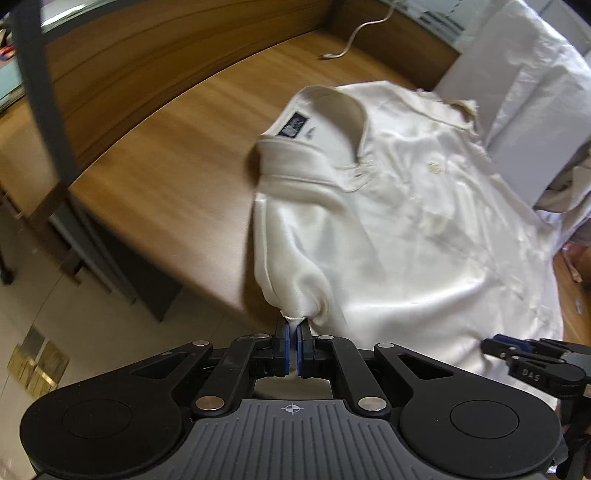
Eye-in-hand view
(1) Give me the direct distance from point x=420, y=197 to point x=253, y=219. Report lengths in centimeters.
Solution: 20.3 centimeters
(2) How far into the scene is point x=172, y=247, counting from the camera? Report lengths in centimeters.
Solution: 18.4 centimeters
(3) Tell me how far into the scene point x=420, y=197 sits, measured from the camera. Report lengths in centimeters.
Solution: 29.7 centimeters
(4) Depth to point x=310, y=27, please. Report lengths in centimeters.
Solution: 40.2 centimeters
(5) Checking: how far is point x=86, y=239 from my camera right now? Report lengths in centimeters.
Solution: 38.2 centimeters
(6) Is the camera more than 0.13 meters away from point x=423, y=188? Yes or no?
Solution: Yes
